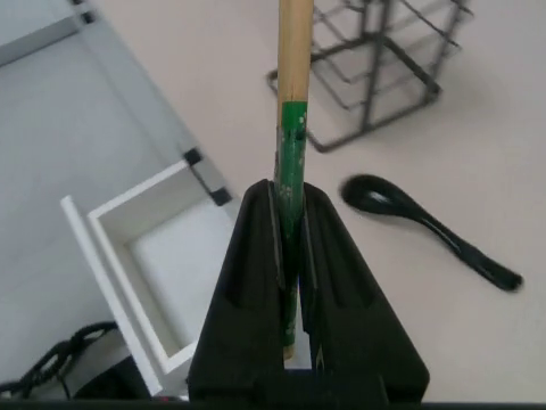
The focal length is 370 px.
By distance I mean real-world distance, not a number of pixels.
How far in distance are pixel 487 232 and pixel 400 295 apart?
0.106 metres

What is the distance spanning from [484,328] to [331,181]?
0.174 m

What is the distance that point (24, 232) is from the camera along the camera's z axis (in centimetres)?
121.8

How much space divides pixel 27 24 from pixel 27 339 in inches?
49.24

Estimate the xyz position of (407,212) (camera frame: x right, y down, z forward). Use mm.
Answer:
(118, 6, 332)

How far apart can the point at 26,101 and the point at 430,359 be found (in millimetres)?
1681

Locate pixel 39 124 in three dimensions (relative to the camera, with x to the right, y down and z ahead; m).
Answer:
(-0.902, -0.310, 1.387)

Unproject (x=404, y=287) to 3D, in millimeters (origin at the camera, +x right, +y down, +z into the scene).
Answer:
(109, 69, 313)

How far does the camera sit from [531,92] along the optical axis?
0.430 meters

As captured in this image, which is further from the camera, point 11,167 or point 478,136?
point 11,167

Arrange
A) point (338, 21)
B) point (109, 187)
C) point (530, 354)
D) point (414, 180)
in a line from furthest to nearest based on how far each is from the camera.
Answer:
point (109, 187)
point (338, 21)
point (414, 180)
point (530, 354)

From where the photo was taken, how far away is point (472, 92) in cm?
42.4

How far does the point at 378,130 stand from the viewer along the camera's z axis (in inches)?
15.37

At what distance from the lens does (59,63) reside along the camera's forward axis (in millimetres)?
1508

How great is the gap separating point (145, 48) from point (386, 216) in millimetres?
339

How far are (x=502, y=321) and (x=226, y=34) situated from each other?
1.367 ft

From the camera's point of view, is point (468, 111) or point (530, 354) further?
point (468, 111)

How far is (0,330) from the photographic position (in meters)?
1.098

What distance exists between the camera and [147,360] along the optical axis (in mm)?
524

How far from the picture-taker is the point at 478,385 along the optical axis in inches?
11.04

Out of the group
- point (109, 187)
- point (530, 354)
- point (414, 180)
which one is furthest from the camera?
point (109, 187)

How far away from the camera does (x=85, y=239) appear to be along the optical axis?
606mm
